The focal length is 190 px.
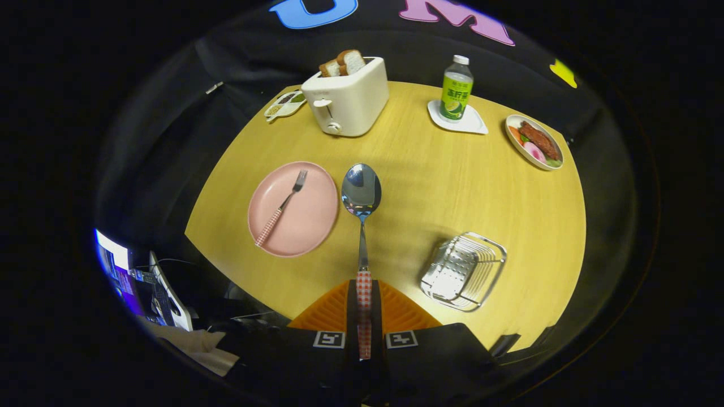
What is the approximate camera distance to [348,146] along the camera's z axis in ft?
1.281

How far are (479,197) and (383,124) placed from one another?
290mm

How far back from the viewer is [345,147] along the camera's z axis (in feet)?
1.283

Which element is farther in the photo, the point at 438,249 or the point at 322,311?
the point at 438,249

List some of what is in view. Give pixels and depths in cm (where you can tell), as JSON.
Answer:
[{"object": "matching checked handle", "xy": [278, 213], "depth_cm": 33.5}, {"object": "round pink plate", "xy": [308, 226], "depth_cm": 32.4}, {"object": "round yellow wooden table", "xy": [430, 186], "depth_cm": 32.5}, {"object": "red-and-white checked handle", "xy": [364, 290]}, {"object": "silver wire cutlery holder", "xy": [464, 271]}]

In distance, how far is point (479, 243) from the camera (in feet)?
0.880

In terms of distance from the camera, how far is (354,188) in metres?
0.196

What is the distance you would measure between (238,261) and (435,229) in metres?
0.407

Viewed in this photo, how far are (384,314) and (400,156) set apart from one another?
338mm

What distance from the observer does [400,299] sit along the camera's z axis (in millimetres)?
108

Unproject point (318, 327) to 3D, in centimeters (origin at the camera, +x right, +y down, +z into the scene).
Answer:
(-2.5, 6.8, 7.5)

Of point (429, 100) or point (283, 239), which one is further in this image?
point (429, 100)

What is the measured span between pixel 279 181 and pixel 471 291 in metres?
0.444

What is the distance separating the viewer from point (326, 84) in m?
0.251

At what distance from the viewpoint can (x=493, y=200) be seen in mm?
295

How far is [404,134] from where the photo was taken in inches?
14.98

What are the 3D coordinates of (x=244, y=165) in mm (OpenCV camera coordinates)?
(-349, -149, 430)

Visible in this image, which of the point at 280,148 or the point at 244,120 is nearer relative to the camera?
the point at 280,148
